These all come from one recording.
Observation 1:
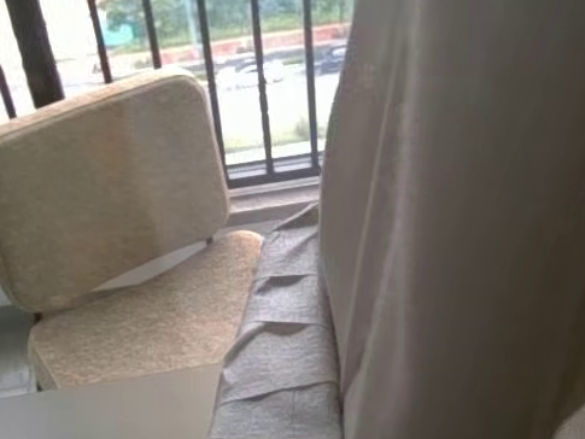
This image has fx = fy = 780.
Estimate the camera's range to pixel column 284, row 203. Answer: About 1.86 m.
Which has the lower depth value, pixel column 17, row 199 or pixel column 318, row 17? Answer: Pixel column 17, row 199 is the nearer one.
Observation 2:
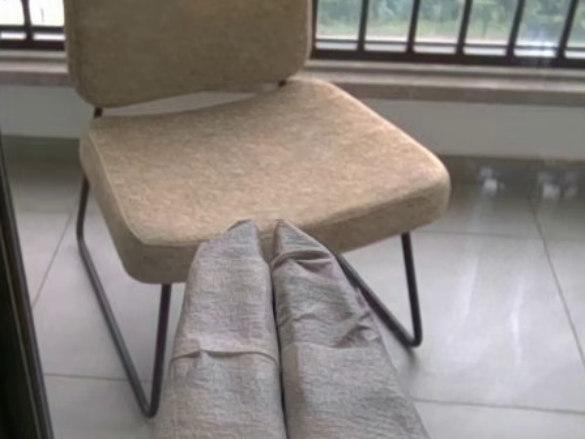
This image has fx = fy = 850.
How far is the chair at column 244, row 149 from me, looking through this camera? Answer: The camera is 1.58 m from the chair at column 244, row 149.
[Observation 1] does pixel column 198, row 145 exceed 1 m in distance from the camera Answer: Yes
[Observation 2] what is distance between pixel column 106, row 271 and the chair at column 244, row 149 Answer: Estimated: 0.45 m.
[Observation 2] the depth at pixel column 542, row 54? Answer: Pixel column 542, row 54 sits about 2.07 m away.
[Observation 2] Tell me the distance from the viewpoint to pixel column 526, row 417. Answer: It's about 1.56 m away.
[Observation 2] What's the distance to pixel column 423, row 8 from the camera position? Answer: Close to 2.04 m.
